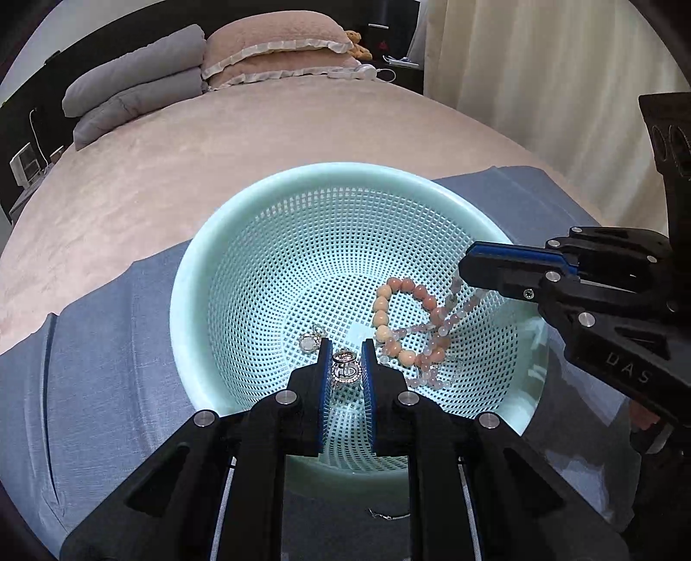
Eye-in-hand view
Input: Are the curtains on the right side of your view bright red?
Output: No, they're cream.
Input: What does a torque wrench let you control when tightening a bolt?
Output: The turning force applied
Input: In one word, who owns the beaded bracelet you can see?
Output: Unknown
Input: How far back from the lens is the basket at (225, 259)?
Output: 14.4 cm
Input: Compute the norm of the vector from the point at (428, 260) to the basket at (225, 259).
Output: 15.6 cm
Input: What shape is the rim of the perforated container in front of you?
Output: Its rim is round.
